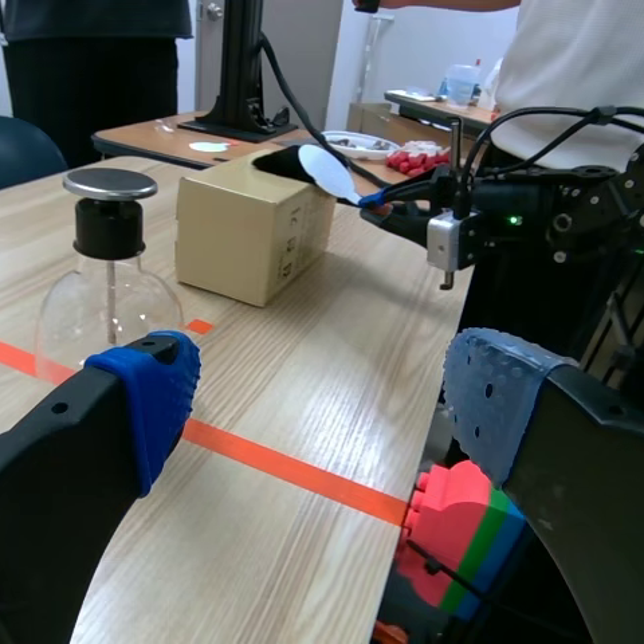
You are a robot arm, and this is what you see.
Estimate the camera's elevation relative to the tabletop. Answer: ~246 mm
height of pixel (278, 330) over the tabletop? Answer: ~0 mm
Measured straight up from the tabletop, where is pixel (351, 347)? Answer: ~0 mm
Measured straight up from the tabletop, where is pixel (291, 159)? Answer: ~113 mm
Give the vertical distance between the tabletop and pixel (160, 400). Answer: ~172 mm
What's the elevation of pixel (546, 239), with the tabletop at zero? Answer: ~107 mm
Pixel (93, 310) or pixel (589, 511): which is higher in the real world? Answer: pixel (589, 511)
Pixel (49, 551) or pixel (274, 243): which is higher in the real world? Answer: pixel (49, 551)
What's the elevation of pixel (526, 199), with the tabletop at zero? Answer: ~136 mm
